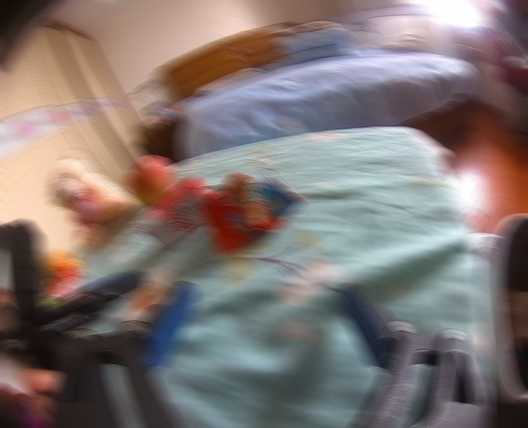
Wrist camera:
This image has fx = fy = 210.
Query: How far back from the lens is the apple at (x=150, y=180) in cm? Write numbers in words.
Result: Thirty-one centimetres.
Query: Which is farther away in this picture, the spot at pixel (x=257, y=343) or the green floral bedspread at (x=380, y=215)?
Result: The green floral bedspread at (x=380, y=215).
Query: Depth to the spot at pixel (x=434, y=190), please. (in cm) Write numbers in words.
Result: Fourteen centimetres.
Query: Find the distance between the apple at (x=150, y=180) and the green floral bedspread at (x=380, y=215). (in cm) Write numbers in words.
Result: Thirty-three centimetres.
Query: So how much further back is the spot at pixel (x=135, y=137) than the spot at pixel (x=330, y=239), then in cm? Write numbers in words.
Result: One hundred sixty-nine centimetres.
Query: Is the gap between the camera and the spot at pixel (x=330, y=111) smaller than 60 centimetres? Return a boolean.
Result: True
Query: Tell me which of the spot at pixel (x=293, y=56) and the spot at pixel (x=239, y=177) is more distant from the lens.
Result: The spot at pixel (x=293, y=56).
